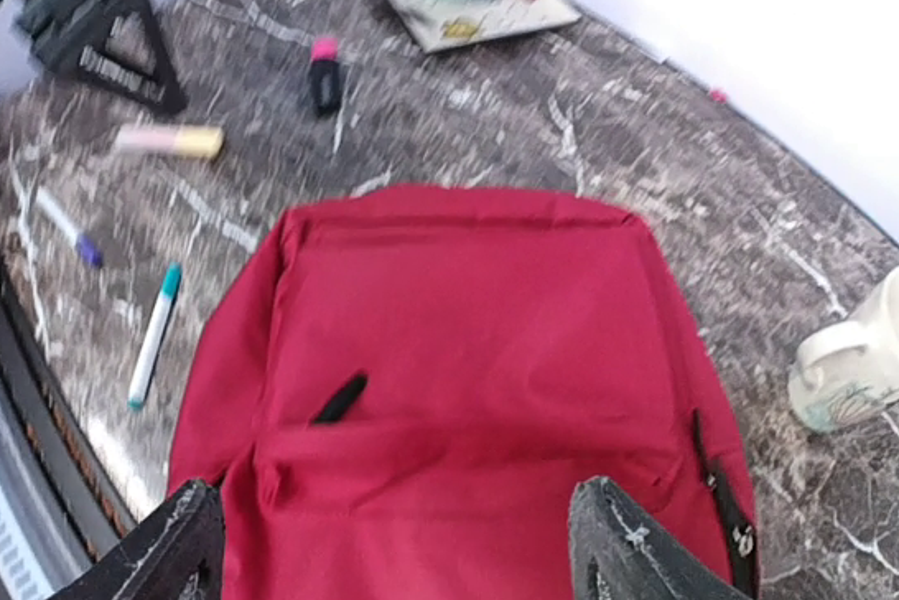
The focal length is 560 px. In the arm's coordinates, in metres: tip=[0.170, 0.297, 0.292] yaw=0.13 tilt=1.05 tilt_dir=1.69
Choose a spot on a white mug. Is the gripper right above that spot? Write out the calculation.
White mug: at (871, 355)
Where the gripper would land: (389, 548)
Gap right in the picture ≈ 0.323 m
Gap up in the picture ≈ 0.075 m
Picture right, in the arm's axes = (cos(yaw), sin(yaw)) = (cos(0.13), sin(0.13)) = (0.992, 0.130)
Picture up, in the arm's axes = (-sin(yaw), cos(yaw)) = (-0.130, 0.992)
Move = gap right × picture right + gap up × picture up = 0.323 × (0.992, 0.130) + 0.075 × (-0.130, 0.992) = (0.311, 0.116) m
Target = tip + move = (0.170, 0.297) + (0.311, 0.116) = (0.481, 0.413) m
Length of the move = √(0.311² + 0.116²) = 0.332 m
Lined up (within 0.02 m)? 0.332 ≥ 0.02, so no
